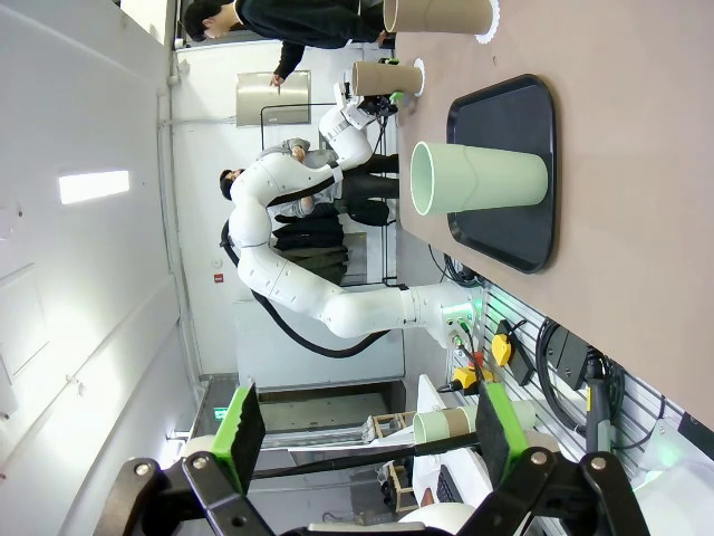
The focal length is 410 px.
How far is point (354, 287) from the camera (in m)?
4.75
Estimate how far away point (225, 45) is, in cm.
410.1
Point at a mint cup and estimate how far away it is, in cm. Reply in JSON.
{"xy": [479, 180], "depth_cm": 43.5}
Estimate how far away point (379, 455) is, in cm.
66.8
